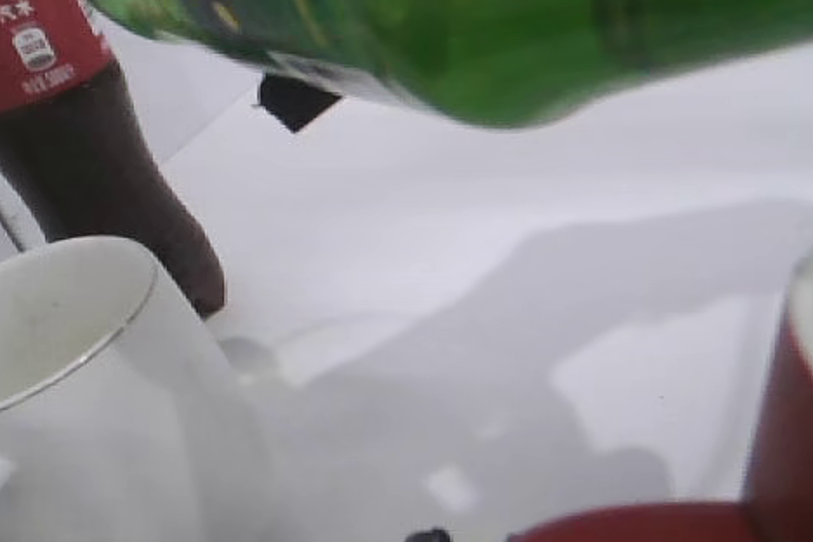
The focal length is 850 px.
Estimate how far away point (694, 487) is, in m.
0.244
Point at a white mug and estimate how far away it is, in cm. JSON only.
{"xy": [85, 457], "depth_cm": 21.7}
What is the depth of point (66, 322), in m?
0.268
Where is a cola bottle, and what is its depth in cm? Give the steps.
Pixel: (13, 49)
Opposite edges: (7, 177), (129, 100)
Apparent size = √((129 − 7)² + (177 − 100)²) = 144 px
Actual size ≈ 5.2 cm
Depth = focal length × actual size / apparent size = 850 × 5.2 / 144 = 30.7 cm
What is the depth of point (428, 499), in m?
0.264
